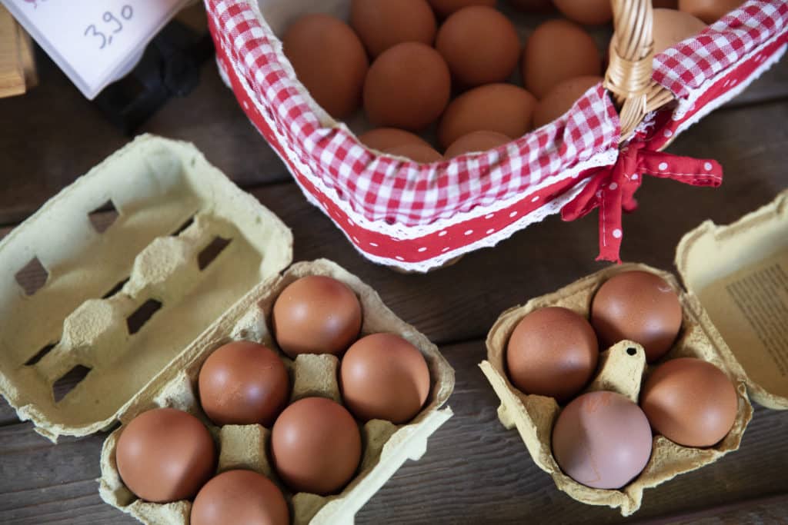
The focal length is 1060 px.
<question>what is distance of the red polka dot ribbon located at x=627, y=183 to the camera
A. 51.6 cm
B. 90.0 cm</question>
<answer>A</answer>
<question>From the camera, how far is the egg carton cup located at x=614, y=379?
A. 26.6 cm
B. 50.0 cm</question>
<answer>B</answer>
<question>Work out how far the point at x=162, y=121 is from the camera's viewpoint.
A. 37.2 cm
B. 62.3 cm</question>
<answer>B</answer>
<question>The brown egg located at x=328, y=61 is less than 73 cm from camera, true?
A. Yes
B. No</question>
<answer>A</answer>
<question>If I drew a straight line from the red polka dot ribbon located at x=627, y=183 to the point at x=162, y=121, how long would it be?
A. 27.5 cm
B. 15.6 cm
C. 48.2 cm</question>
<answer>A</answer>
